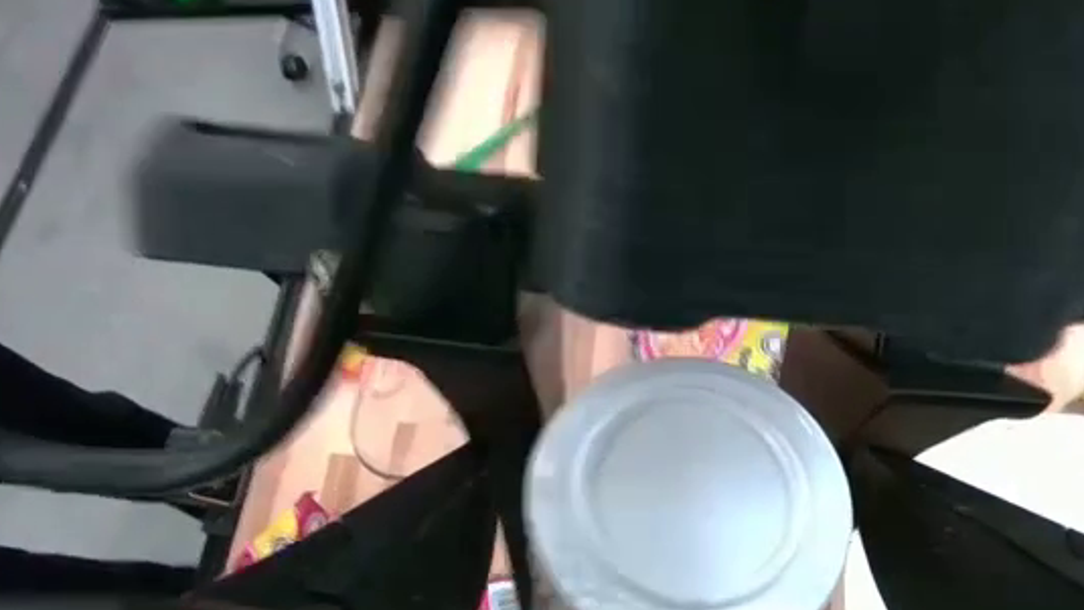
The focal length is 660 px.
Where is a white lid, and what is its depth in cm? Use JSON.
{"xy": [687, 499], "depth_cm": 8.9}
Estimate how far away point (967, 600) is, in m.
0.08
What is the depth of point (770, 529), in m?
0.09
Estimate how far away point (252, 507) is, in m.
0.45
